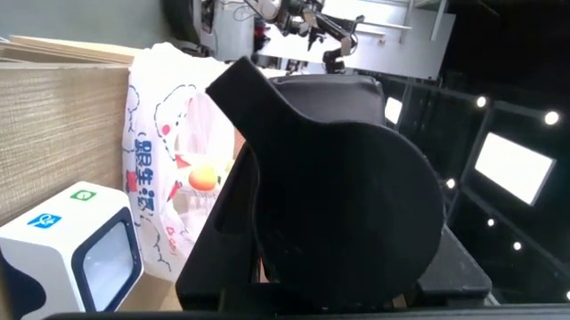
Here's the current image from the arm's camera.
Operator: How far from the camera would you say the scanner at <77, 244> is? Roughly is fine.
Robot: I'd say 9 in.
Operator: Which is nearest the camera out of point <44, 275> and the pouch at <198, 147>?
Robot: Point <44, 275> is closer to the camera.
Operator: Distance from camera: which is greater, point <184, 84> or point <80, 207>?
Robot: That's point <184, 84>.
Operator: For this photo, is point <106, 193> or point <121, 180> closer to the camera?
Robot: The closer one is point <106, 193>.
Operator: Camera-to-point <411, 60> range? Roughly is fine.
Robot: I'd estimate 190 in.
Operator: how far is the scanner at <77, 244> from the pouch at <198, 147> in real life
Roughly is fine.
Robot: I get 12 in.
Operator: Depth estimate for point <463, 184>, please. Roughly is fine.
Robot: Close to 162 in.
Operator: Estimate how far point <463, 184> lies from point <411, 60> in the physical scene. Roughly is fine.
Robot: It comes to 86 in.
